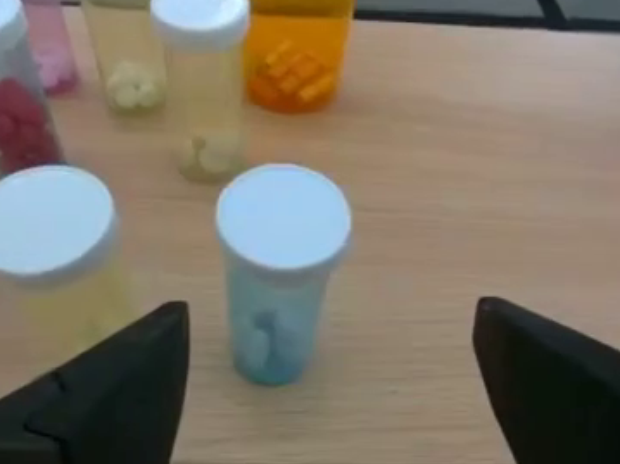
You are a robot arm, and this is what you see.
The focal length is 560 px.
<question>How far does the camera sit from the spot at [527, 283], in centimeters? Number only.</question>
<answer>18</answer>
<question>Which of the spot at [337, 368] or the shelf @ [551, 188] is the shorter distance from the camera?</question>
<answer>spot at [337, 368]</answer>
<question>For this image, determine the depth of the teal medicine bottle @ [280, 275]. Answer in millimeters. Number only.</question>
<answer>103</answer>
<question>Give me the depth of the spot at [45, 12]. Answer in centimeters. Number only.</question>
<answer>19</answer>
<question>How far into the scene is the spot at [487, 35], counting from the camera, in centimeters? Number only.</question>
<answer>26</answer>
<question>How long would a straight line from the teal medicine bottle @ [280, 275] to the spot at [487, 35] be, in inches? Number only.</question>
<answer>8</answer>
